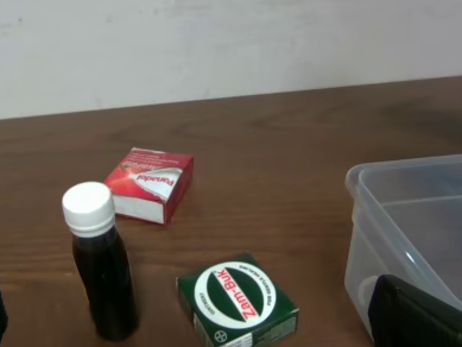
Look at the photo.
Which horizontal and vertical shift centers the end effector on the dark green carton at column 241, row 313?
It needs 4.2 cm right and 12.7 cm down.
Quick one: is the red cardboard ActiFast carton at column 152, row 176 leftward of the tool tip? Yes or no?
Yes
How far is the red cardboard ActiFast carton at column 152, row 176 in front of your fingers, counting only the direction they point?
26.3 cm ahead.
What is the forward (approach-axis) distance from the jaw tips to the dark green carton at column 241, row 313?
11.1 cm forward.
